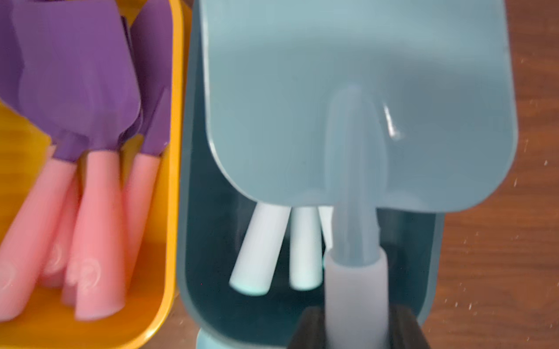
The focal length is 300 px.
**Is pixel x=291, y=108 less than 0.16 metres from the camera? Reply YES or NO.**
YES

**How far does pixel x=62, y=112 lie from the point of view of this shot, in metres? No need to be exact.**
0.24 metres

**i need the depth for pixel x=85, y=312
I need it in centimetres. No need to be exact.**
22 centimetres

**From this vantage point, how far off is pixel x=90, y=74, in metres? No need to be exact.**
0.24 metres

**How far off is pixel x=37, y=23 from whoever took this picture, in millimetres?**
230 millimetres

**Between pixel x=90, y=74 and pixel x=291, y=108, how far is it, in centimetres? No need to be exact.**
21 centimetres

